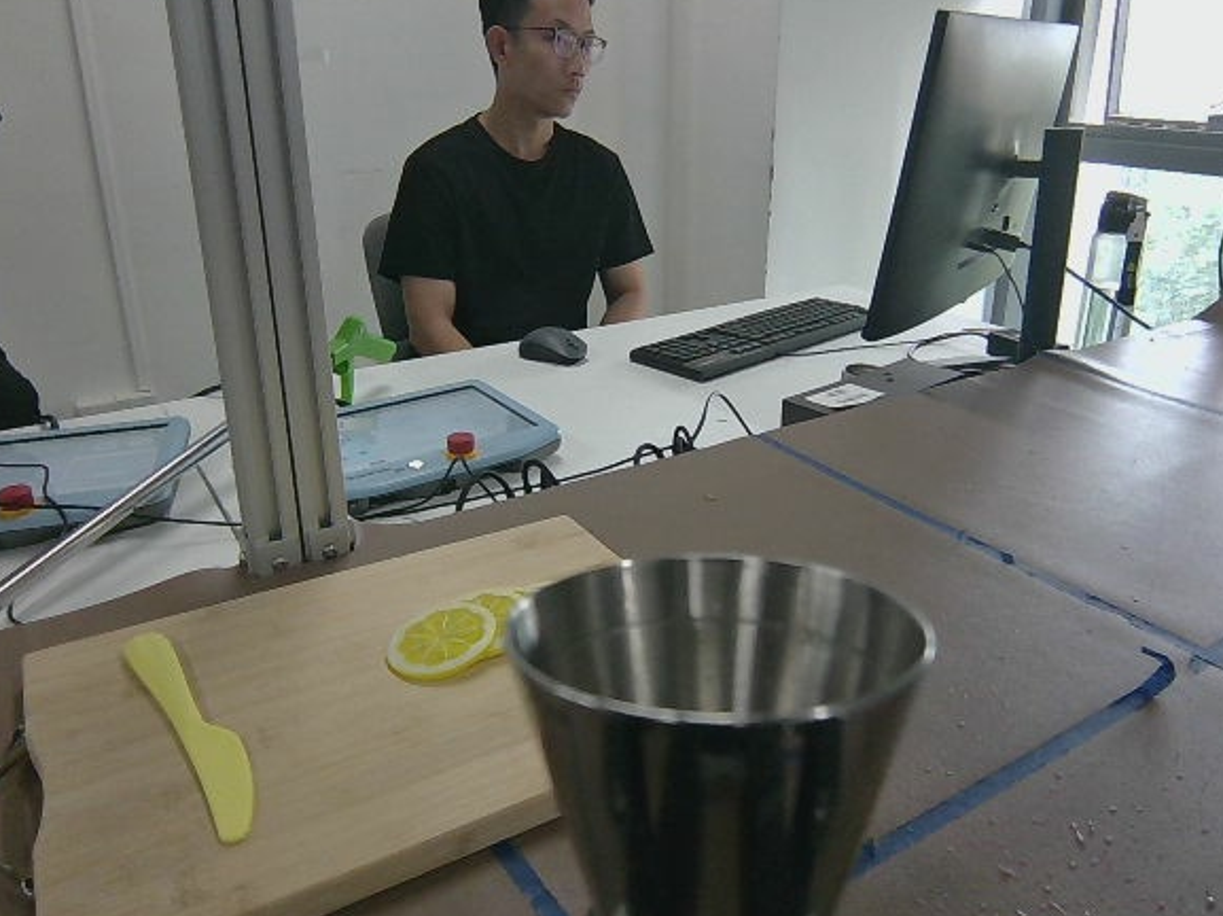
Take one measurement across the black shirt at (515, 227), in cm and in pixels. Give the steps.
Actual size: about 40.1 cm
Edge pixels: (416, 151), (591, 285)
Size in the image = sqrt((591 - 416)^2 + (285 - 151)^2) = 220 px
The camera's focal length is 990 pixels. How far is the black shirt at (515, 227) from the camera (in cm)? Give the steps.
Distance = focal length * actual size / size in the image = 990 * 40.1 / 220 = 180.4 cm
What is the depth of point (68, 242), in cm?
219.9
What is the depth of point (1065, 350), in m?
1.110
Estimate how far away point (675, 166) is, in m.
2.652
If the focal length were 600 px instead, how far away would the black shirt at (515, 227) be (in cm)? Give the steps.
Distance = focal length * actual size / size in the image = 600 * 40.1 / 220 = 109.4 cm
